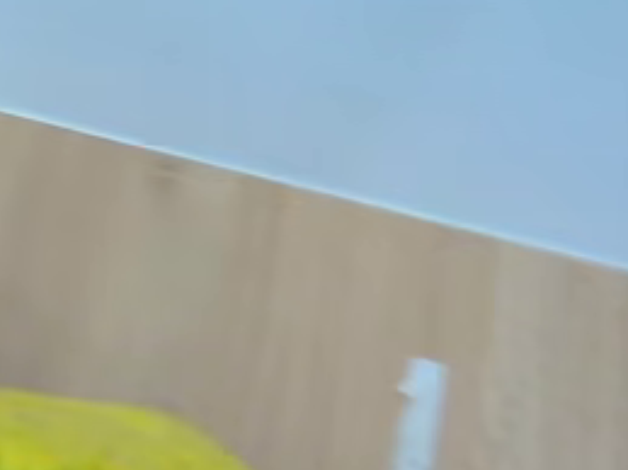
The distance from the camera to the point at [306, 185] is 14.7 inches.
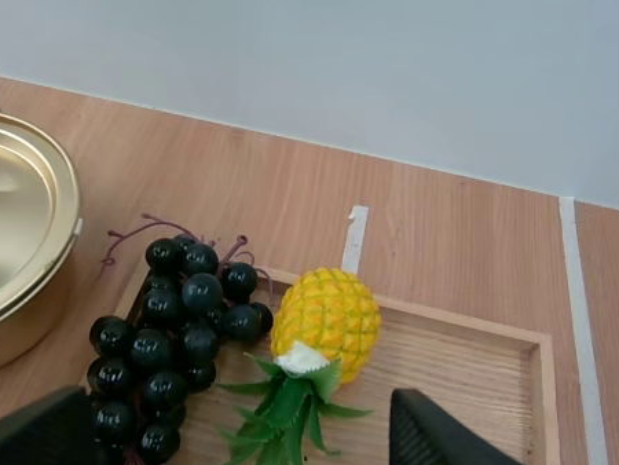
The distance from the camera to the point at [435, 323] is 13.0 inches.
